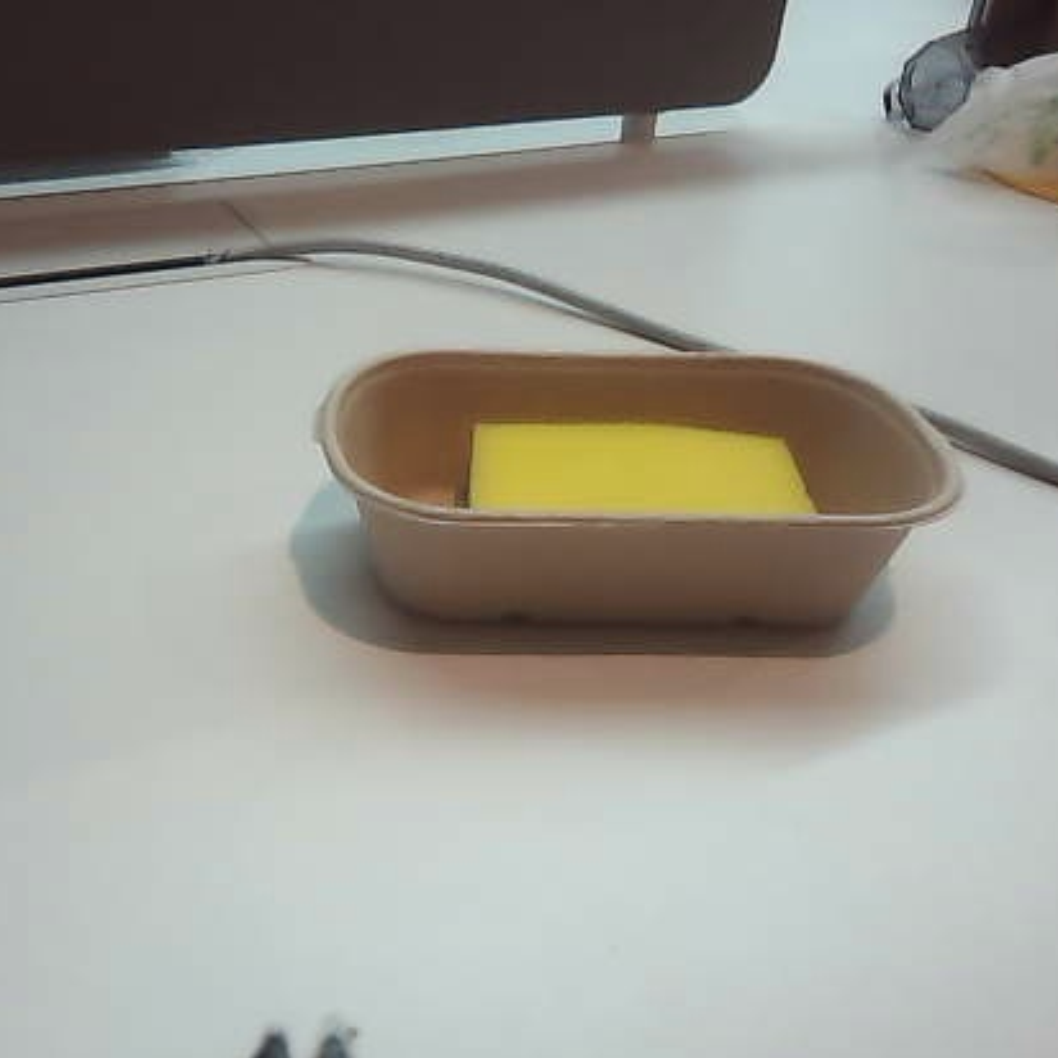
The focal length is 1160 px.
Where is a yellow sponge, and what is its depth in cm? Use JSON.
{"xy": [607, 468], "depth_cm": 36.3}
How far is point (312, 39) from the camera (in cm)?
65.2
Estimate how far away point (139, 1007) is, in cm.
24.0
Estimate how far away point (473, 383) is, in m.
0.390
